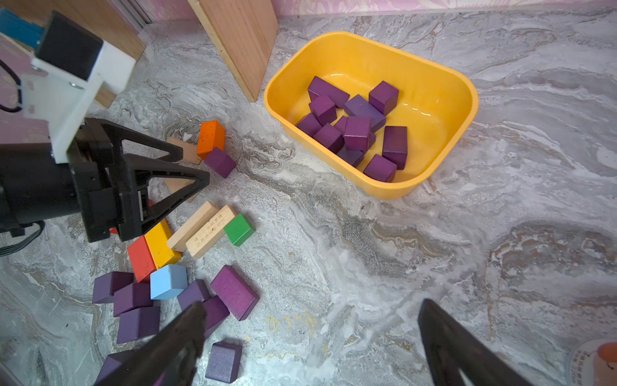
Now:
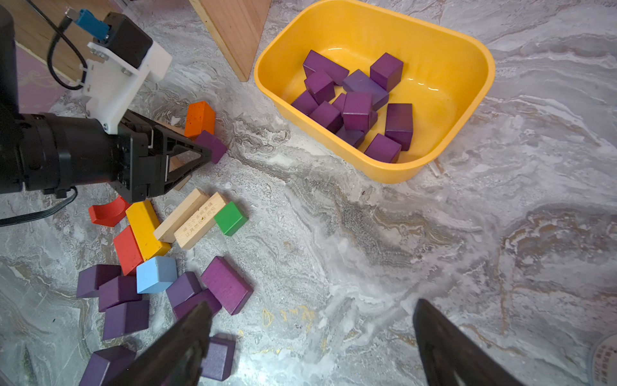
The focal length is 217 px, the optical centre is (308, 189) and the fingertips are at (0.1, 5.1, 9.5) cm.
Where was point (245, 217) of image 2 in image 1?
[253, 229]
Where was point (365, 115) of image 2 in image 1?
[364, 137]
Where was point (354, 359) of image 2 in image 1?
[353, 363]
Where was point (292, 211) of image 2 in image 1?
[296, 223]
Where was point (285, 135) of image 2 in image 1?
[290, 153]
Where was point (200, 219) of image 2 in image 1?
[210, 230]
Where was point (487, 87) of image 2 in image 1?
[472, 115]
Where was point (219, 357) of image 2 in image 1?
[227, 361]
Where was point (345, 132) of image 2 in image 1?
[346, 151]
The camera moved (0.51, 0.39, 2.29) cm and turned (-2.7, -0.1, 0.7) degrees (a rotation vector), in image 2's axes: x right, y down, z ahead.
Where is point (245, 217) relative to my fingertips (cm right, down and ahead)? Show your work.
Same point in image 1: (253, 229)
Lens distortion: small
With the camera's turn undone = (253, 229) rotated by (2.7, 0.1, -0.7) degrees = (254, 219)
Parallax in x = 254 - 245 = 9 px, too small to triangulate
Estimated depth ~ 27.5 cm
Right of the camera ~ -7.9 cm
Down from the camera ~ 3.4 cm
Offset = (right, down, depth) - fingertips = (-7.9, 3.4, 27.5) - (0.1, 5.1, 9.5) = (-8.0, -1.7, 18.0) cm
Between the fingers? no
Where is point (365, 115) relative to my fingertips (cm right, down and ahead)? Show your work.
Same point in image 1: (364, 137)
Lens distortion: small, but non-square pixels can throw off triangulation
Estimated depth ~ 23.8 cm
Right of the camera ~ 6.3 cm
Down from the camera ~ -7.5 cm
Offset = (right, down, depth) - fingertips = (6.3, -7.5, 23.8) - (0.1, 5.1, 9.5) = (6.2, -12.6, 14.3) cm
Between the fingers? no
